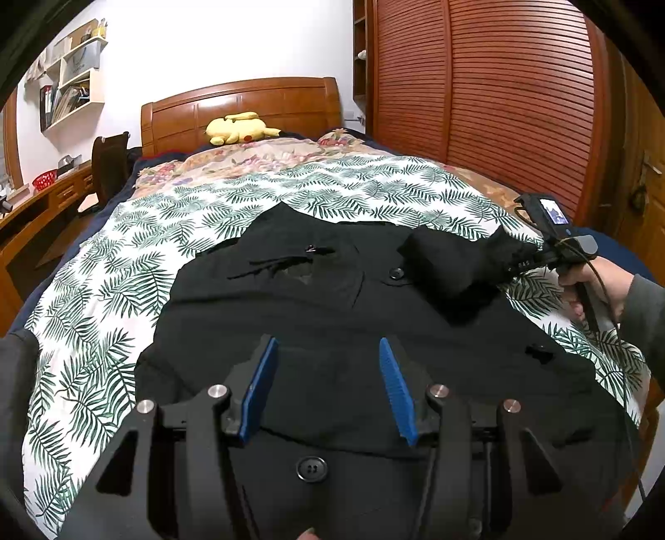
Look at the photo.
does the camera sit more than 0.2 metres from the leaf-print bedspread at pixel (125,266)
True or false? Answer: True.
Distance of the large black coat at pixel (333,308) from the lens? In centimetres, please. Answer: Approximately 30.9 centimetres.
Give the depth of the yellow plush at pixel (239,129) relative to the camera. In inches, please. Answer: Approximately 51.3 inches.
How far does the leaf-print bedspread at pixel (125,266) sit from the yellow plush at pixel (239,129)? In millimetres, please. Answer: Approximately 1278 millimetres.
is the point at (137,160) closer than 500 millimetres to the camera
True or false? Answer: False.
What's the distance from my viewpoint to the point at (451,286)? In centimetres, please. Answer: Approximately 27.0 centimetres.
